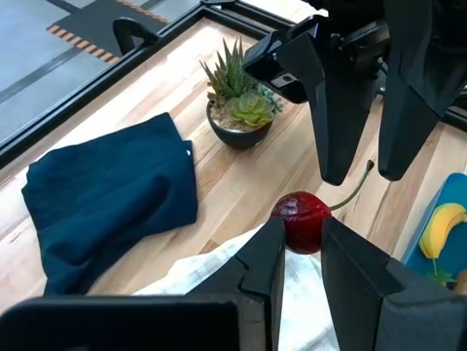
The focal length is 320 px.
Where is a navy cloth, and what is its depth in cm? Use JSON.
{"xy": [108, 191], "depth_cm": 43.5}
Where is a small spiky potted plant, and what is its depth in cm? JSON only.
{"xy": [244, 106], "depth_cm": 44.9}
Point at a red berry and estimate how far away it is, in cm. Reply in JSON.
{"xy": [301, 209], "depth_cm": 11.0}
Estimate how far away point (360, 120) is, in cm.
16.7
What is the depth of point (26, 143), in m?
0.47
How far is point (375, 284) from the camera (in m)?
0.06
